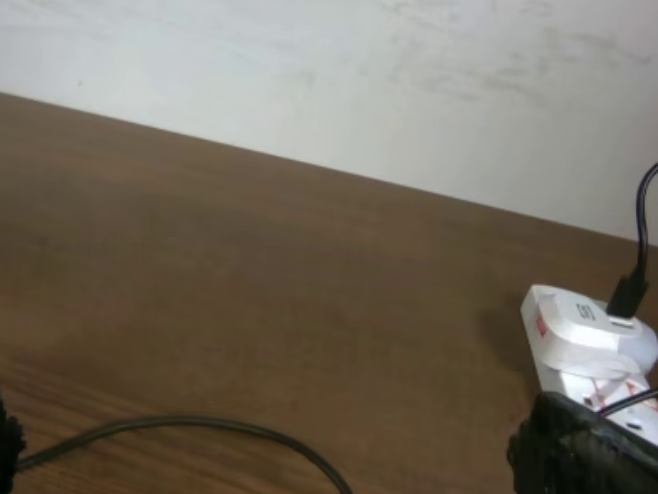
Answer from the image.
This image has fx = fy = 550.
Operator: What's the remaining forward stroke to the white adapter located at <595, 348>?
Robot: Close to 19.6 cm.
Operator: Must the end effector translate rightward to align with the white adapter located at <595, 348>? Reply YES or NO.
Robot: YES
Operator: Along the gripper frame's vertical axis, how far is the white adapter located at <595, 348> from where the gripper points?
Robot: Shift 14.0 cm down.
